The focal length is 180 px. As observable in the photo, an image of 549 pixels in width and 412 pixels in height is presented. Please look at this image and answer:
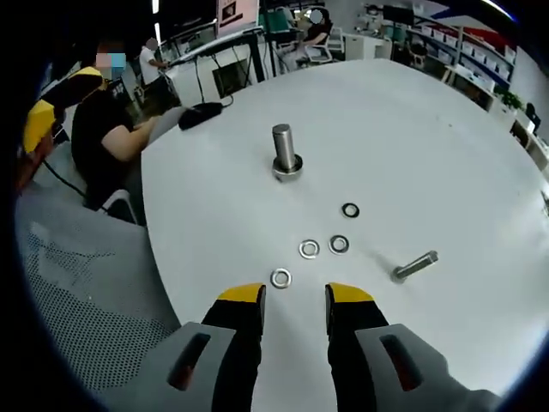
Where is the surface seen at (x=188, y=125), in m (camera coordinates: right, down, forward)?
(-0.230, -0.179, 0.336)

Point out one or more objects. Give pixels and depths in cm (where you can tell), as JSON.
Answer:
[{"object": "dark ring washer", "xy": [350, 209]}, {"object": "loose grey bolt", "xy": [415, 265], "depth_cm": 10.5}]

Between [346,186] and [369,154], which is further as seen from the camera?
[369,154]

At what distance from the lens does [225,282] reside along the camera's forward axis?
0.15 meters

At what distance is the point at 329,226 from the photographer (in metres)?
0.18

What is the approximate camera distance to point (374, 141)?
0.799 ft

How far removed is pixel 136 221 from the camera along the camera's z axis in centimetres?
50.9

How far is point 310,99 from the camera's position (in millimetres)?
340

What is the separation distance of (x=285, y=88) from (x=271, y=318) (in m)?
0.47

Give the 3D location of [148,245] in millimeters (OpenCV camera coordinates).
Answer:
(-197, 57, 192)

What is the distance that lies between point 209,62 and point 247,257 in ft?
6.46

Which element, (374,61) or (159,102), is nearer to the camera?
(374,61)

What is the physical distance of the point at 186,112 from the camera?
327 mm

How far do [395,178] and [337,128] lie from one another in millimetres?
127

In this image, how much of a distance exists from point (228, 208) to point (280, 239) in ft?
0.25

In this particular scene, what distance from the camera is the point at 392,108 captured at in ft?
0.99

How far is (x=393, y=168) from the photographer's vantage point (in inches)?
8.27
